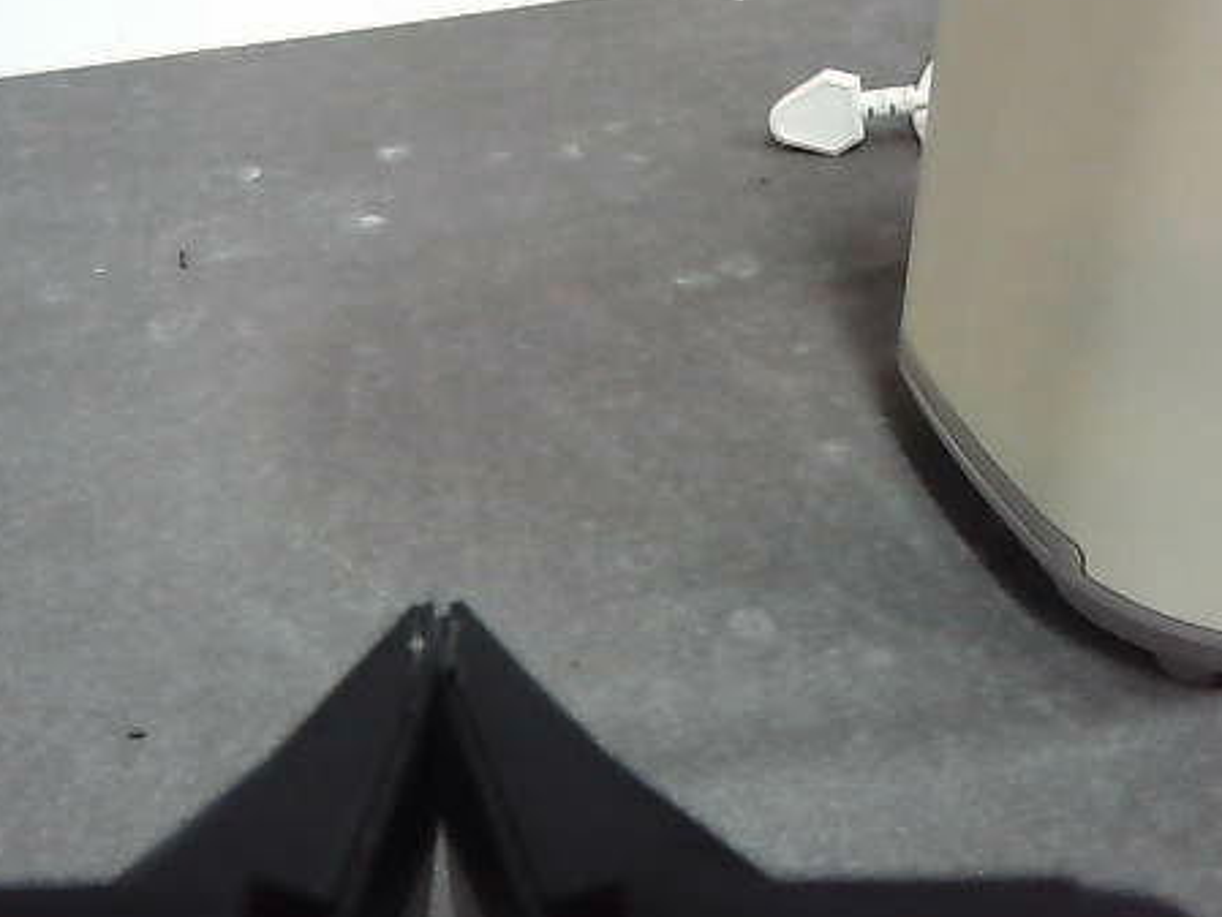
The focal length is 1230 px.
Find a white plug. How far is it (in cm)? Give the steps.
Location: (826, 107)
Edges: (848, 73), (854, 149)
Apparent span = √((854 − 848)² + (149 − 73)²) = 76 px
Actual span ≈ 3.0 cm
Depth = focal length × actual span / apparent span = 1230 × 3.0 / 76 = 48.6 cm
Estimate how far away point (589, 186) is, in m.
0.505
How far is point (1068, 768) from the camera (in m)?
0.251
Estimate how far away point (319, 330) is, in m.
0.429
